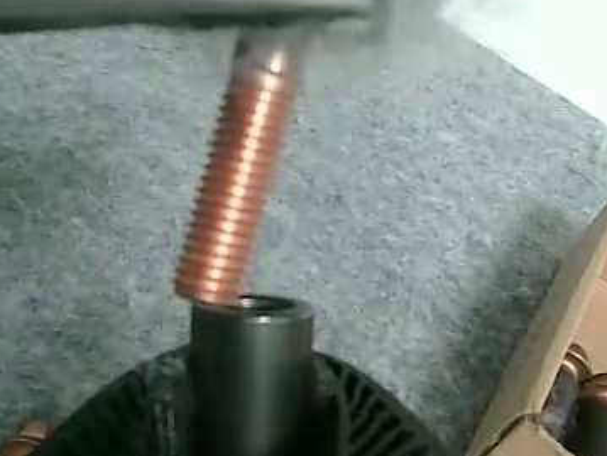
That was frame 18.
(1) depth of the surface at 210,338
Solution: 106 millimeters
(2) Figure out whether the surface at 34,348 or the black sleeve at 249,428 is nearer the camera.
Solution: the black sleeve at 249,428
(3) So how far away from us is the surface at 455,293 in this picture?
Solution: 301 millimeters
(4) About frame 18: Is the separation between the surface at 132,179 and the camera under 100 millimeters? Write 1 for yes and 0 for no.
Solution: 0
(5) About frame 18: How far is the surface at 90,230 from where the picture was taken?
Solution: 259 millimeters
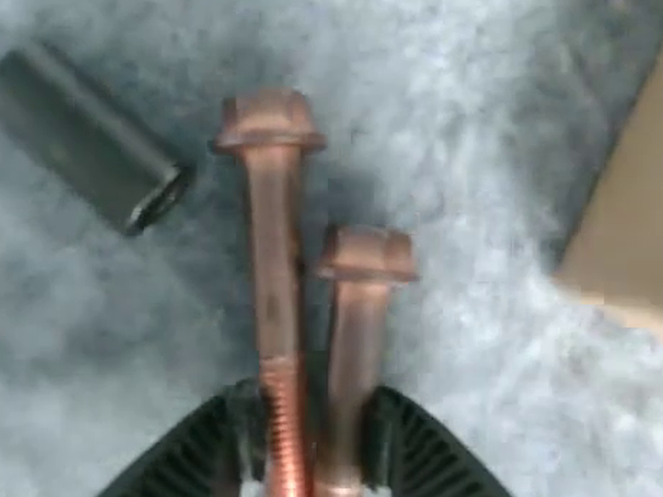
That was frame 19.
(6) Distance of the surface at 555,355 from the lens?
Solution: 128 millimeters
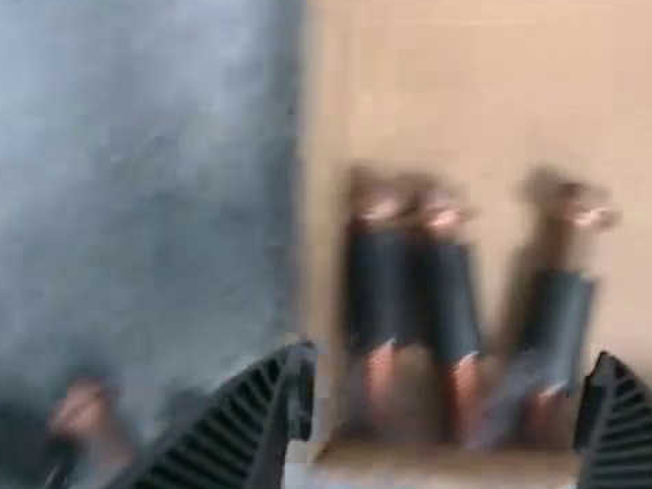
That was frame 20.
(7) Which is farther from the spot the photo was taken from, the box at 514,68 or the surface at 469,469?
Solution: the box at 514,68
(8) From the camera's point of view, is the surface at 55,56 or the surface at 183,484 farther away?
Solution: the surface at 55,56
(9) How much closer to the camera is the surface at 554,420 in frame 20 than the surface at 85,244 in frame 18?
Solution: 89 millimeters
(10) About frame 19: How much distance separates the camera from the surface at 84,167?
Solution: 115 millimeters
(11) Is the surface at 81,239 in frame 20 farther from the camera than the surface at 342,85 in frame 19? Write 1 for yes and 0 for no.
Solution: 1
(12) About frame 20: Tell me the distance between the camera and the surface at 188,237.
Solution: 197 millimeters
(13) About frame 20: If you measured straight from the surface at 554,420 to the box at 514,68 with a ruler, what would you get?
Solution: 109 millimeters
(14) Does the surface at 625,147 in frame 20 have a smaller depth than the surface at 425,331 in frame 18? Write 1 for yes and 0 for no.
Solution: 1
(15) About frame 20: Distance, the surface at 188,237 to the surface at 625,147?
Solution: 140 millimeters
